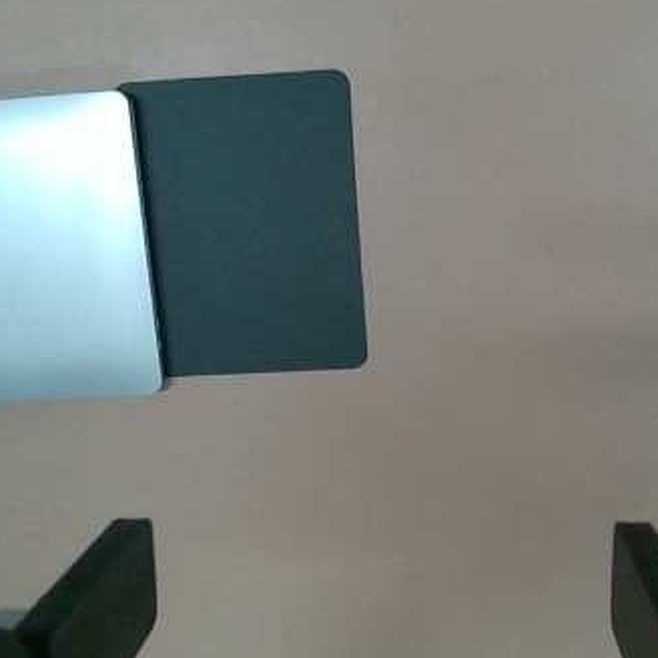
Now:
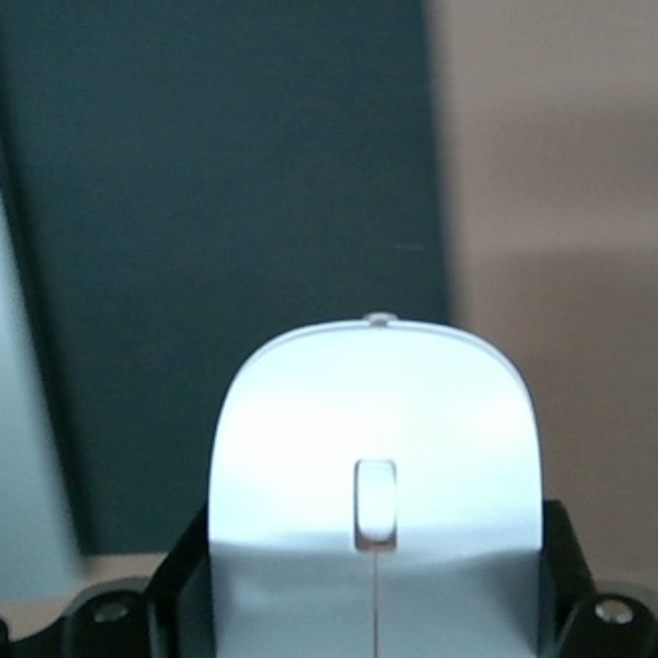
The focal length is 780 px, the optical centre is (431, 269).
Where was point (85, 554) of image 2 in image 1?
[164, 376]
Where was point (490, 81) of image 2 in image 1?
[376, 144]
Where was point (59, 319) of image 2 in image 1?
[162, 254]
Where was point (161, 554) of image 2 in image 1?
[206, 379]
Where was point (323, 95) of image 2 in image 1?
[298, 148]
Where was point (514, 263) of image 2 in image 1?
[387, 230]
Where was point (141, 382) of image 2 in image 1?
[202, 286]
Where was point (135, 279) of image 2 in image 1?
[203, 234]
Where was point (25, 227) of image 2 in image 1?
[149, 207]
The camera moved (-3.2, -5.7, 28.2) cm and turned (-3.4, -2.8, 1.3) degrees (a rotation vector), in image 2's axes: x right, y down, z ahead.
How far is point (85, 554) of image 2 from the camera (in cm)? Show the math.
In image 1: (164, 376)
Lens distortion: small
Corrected for the turn = (164, 376) rotated by (3.4, 2.8, -1.3) degrees = (209, 333)
Shift in y = 333 − 554 = -221 px
Pixels from centre = 333 − 269 = 64 px
Depth = (focal length × move down − pixels from centre × move ahead) / shift = (780 × (-5.7) − 64 × 28.2) / (-221) = (-4446 − 1804.8) / (-221) = -6250.8 / (-221) = 28.3 cm
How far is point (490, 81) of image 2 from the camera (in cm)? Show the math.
In image 1: (376, 144)
Lens distortion: small
Corrected for the turn = (376, 144) rotated by (3.4, 2.8, -1.3) degrees = (410, 97)
Shift in x = 410 − 490 = -80 px
Pixels from centre = 410 − 431 = -21 px
Depth = (focal length × move right − pixels from centre × move ahead) / shift = (780 × (-3.2) − (-21) × 28.2) / (-80) = (-2496 − (-592.2)) / (-80) = -1903.8 / (-80) = 23.8 cm
